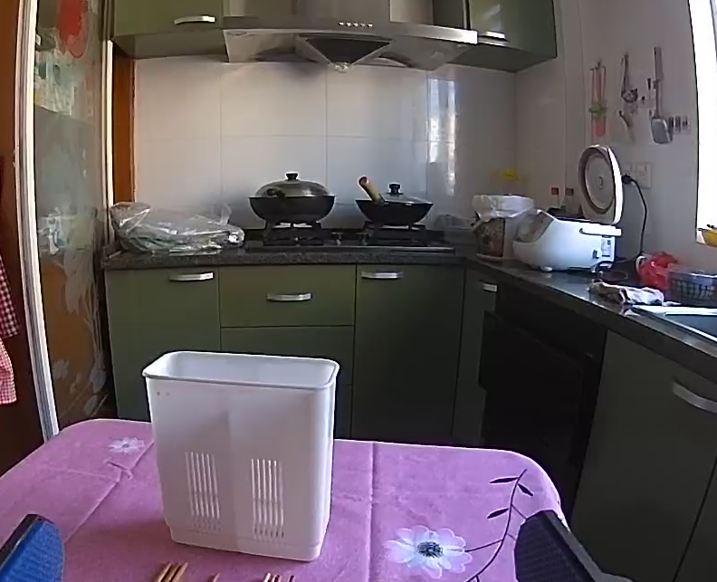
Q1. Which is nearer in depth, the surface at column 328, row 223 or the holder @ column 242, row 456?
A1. holder @ column 242, row 456

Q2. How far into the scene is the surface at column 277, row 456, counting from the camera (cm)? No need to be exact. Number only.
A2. 39

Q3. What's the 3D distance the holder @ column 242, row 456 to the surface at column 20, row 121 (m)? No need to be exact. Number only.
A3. 1.14

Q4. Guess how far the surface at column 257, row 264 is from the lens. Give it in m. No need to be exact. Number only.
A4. 1.86

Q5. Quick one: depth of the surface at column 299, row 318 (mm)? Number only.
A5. 1910

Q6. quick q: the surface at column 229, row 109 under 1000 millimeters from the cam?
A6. no

